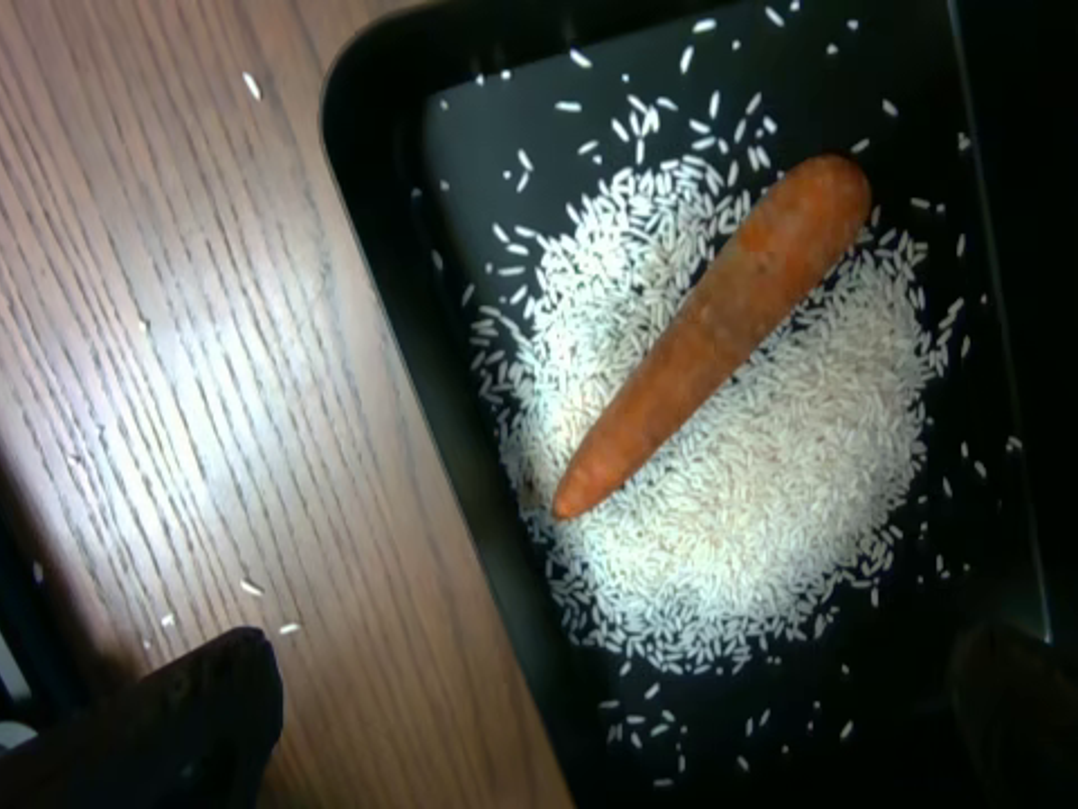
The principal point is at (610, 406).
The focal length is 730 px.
Operator: Find the carrot in the camera frame (x right, y down, z forward) and report its coordinates in cm.
Robot: (4.8, -4.5, 19.3)
